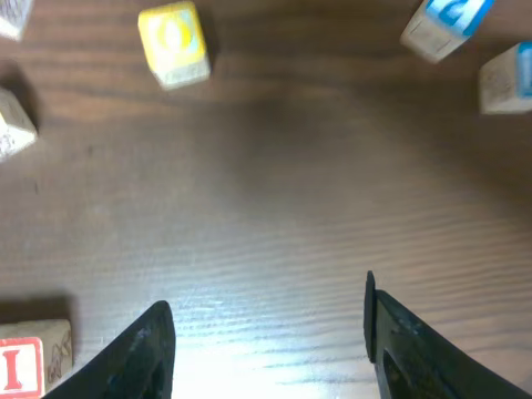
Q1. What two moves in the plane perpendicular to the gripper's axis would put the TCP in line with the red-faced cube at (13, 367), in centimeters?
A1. left 12.4, down 7.9

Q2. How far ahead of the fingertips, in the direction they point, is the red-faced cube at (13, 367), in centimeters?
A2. 5.4

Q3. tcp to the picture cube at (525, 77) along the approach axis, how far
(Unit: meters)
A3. 0.133

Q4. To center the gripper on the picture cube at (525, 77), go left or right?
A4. right

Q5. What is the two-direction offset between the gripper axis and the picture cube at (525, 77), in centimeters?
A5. right 14.2, up 5.1

